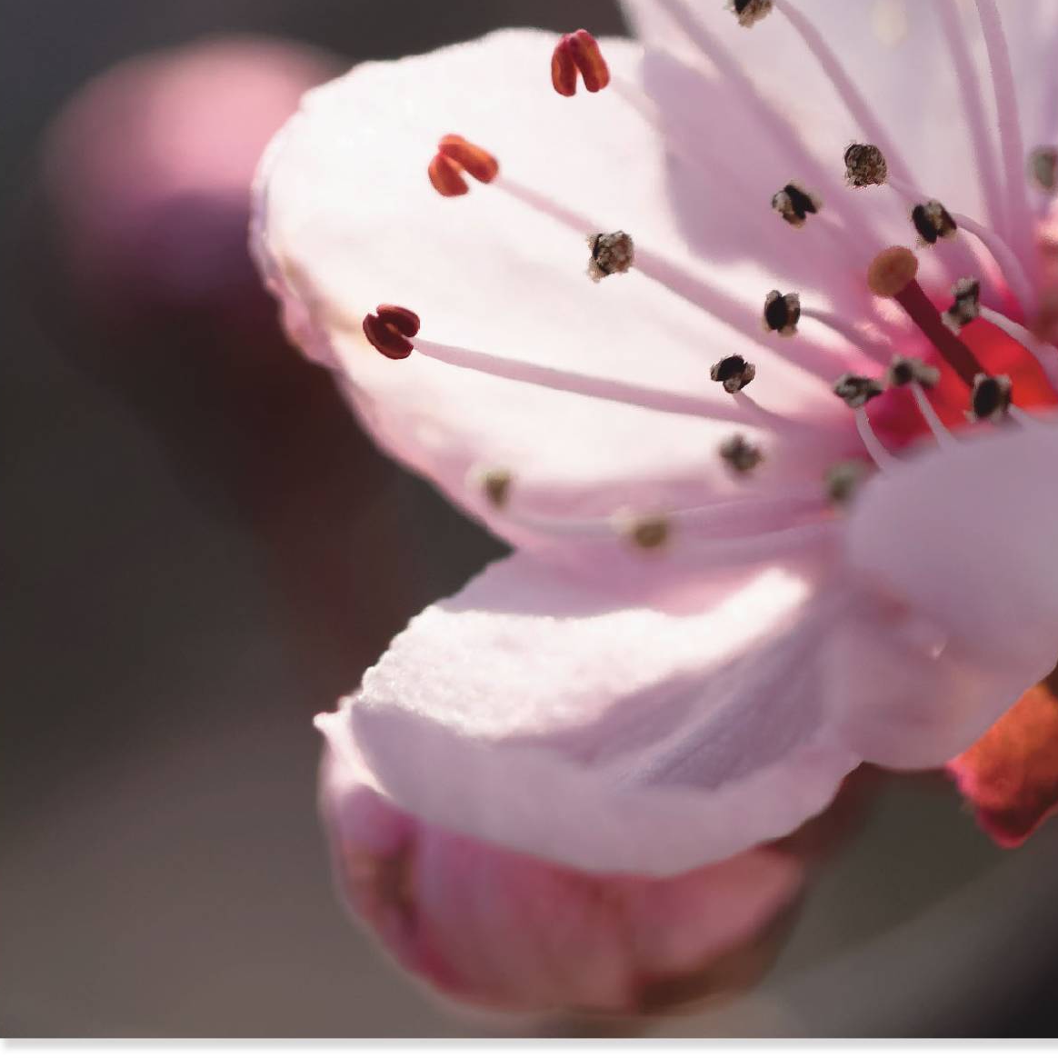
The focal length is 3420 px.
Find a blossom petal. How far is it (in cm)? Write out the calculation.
Position in the image: (531, 284)
Edge pixels: (284, 132), (819, 467)
Span in the image = √((819 − 284)² + (467 − 132)²) = 631 px
Physical span ≈ 1.1 cm
Distance = focal length × physical span / span in the image = 3420 × 1.1 / 631 = 6.0 cm
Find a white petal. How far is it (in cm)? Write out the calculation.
Position in the image: (654, 708)
Edge pixels: (351, 729), (1021, 687)
Span in the image = √((1021 − 351)² + (729 − 687)²) = 671 px
Physical span ≈ 1.1 cm
Distance = focal length × physical span / span in the image = 3420 × 1.1 / 671 = 5.6 cm
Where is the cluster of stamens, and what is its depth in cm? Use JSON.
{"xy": [859, 170], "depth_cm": 6.2}
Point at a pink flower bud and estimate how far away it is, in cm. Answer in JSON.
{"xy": [543, 912], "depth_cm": 5.7}
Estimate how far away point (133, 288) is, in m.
0.078
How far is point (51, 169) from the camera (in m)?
0.076
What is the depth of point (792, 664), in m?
0.057
